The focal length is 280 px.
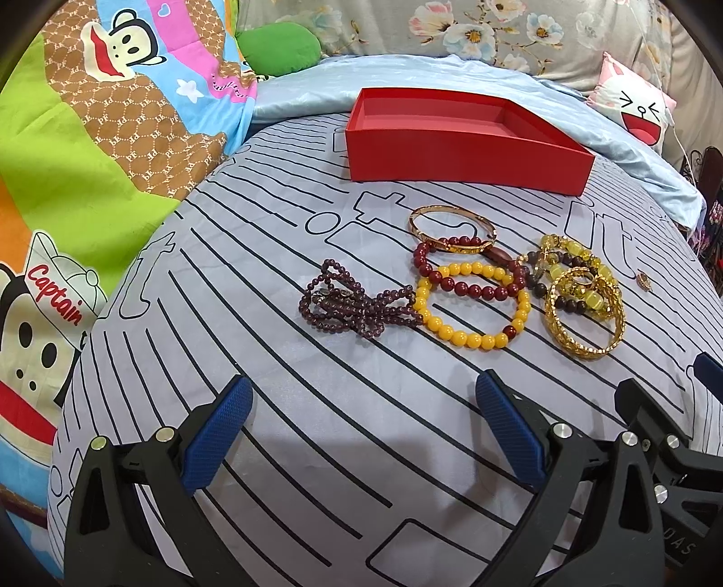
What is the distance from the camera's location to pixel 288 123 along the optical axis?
0.38 metres

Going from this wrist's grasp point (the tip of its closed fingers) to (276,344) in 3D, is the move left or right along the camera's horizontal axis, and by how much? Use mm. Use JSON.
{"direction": "left", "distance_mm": 44}

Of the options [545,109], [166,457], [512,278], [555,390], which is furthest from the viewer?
[545,109]

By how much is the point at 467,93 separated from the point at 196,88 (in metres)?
0.46

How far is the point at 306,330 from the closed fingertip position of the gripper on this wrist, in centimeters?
3.5

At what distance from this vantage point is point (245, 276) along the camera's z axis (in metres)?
0.17

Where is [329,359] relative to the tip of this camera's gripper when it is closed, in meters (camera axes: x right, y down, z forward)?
(-0.015, -0.003, 0.001)

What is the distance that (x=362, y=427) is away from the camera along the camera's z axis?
0.11m

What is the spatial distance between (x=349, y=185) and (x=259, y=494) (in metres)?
0.23

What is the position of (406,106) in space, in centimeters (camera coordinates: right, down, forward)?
(7.0, -29.0, 35.7)

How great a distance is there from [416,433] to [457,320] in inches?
2.47

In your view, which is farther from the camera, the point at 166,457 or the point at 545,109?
the point at 545,109

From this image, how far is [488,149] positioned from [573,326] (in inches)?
6.08

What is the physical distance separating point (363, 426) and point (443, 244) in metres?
0.11

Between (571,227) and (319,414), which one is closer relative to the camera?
(319,414)

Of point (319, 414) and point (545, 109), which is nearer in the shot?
point (319, 414)

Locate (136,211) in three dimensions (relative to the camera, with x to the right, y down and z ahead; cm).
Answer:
(-26.0, -9.5, 23.3)

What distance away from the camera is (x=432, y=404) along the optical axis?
0.11 m

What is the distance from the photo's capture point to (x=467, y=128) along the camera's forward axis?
33.0 cm

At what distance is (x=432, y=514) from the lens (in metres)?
0.08

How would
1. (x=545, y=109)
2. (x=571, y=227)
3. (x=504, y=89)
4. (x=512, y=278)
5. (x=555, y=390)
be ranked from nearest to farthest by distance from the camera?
1. (x=555, y=390)
2. (x=512, y=278)
3. (x=571, y=227)
4. (x=545, y=109)
5. (x=504, y=89)

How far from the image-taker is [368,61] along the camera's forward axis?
29.71 inches

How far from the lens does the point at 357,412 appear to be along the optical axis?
114 mm

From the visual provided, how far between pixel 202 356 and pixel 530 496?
7.01 inches

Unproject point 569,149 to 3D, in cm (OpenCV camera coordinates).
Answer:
(18.8, -13.1, 17.3)

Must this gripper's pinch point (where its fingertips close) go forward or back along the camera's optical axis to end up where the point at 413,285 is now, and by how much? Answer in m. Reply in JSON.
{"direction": "forward", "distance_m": 0.026}

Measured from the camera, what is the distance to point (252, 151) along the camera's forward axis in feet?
1.03
